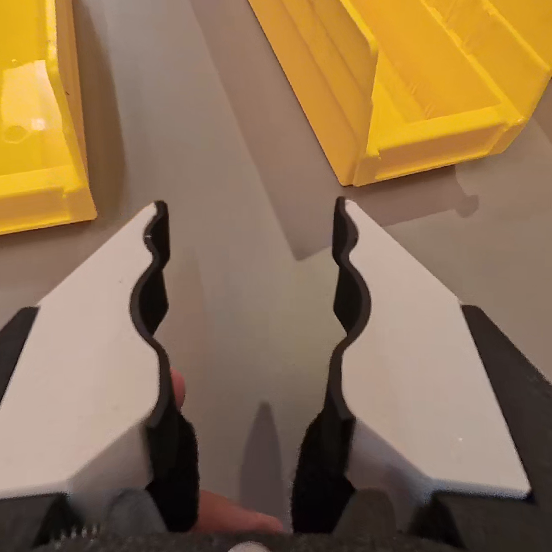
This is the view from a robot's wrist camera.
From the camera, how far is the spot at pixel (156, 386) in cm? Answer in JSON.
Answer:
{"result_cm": 7.5}
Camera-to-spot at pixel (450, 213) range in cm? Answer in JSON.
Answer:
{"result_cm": 27.6}
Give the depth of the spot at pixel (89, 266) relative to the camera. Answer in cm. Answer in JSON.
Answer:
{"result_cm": 10.2}
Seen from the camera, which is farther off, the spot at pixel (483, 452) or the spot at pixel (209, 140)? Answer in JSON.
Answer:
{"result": "spot at pixel (209, 140)"}
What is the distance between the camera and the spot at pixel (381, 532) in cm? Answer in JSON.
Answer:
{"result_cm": 5.9}
